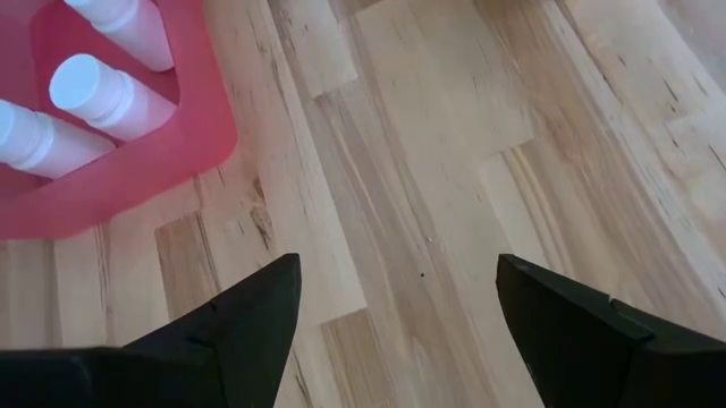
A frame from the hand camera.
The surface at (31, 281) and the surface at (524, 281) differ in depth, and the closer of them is the surface at (524, 281).
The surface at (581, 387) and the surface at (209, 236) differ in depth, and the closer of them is the surface at (581, 387).
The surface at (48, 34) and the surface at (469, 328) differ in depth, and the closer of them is the surface at (469, 328).
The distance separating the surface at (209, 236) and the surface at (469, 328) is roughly 177 mm.
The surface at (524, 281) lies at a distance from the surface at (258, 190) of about 197 mm.
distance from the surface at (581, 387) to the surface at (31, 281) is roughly 364 mm
